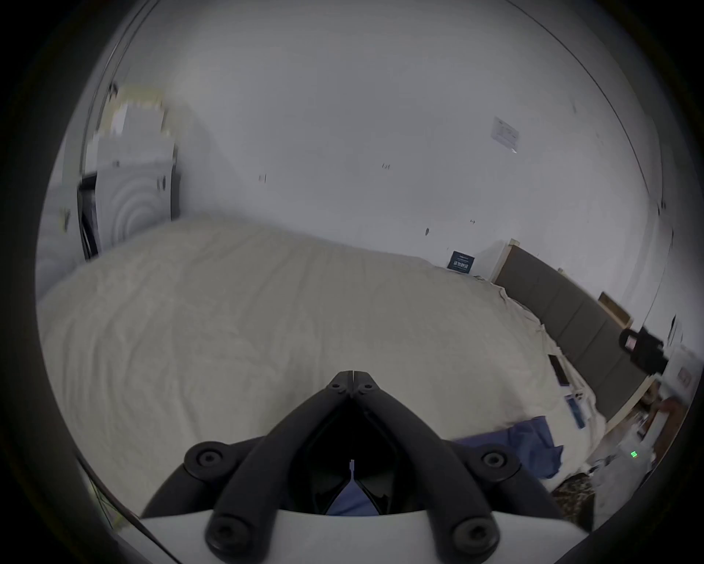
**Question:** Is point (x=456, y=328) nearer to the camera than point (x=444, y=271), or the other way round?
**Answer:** point (x=456, y=328)

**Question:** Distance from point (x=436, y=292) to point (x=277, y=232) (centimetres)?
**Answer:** 81.4 cm

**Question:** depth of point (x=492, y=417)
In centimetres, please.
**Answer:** 34.1 cm

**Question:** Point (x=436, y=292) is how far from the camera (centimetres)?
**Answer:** 83.0 cm

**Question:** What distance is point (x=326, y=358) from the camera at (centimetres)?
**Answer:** 40.4 cm

